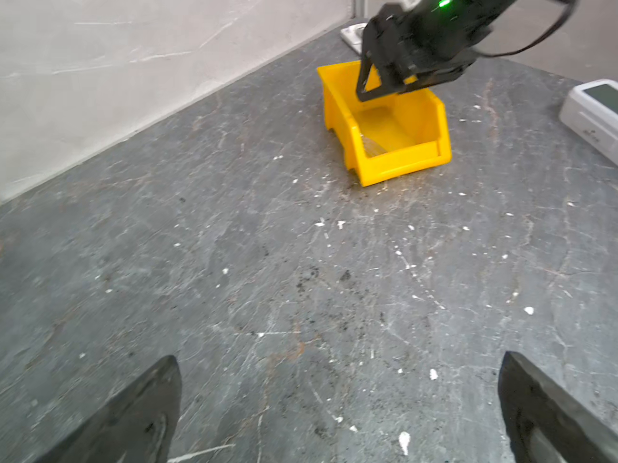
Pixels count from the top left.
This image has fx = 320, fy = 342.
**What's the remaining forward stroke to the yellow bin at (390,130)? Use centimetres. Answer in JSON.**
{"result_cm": 42.2}

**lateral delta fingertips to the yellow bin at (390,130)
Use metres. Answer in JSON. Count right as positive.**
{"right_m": 0.078}

